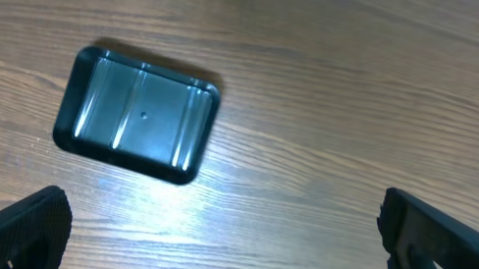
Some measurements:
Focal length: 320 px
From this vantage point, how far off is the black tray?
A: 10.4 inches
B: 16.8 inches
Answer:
B: 16.8 inches
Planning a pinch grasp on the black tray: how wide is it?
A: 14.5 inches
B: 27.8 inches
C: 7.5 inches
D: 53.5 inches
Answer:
C: 7.5 inches
